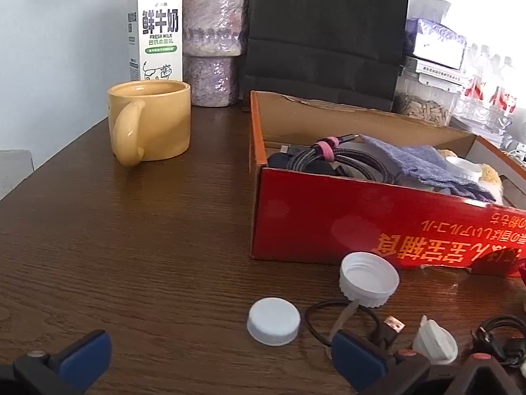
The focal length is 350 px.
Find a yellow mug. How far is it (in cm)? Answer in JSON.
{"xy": [148, 112], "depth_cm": 33.3}
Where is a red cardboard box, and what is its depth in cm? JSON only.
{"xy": [307, 216], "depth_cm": 21.5}
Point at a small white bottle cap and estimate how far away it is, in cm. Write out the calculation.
Position in the image: (274, 319)
Endpoints: (248, 315), (298, 327)
Apparent size = sqrt((298 - 248)^2 + (327 - 315)^2) = 51 px
Actual size ≈ 2.8 cm
Distance = focal length * actual size / apparent size = 350 * 2.8 / 51 = 19.2 cm
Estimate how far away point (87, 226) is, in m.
0.270
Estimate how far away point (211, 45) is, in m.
0.489
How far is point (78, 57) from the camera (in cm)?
63.6
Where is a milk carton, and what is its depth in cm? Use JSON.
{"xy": [155, 1], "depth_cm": 41.6}
